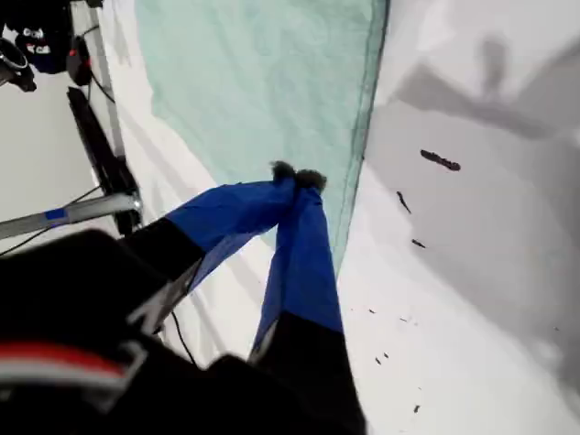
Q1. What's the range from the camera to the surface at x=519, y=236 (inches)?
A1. 4.8

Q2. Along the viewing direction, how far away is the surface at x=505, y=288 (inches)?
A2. 5.2

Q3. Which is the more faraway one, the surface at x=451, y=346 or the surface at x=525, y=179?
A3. surface at x=451, y=346

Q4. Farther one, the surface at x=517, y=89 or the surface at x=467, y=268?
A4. surface at x=467, y=268

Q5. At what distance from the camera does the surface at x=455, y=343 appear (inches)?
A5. 6.1

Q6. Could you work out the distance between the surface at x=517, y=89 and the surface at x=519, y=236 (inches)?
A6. 1.5

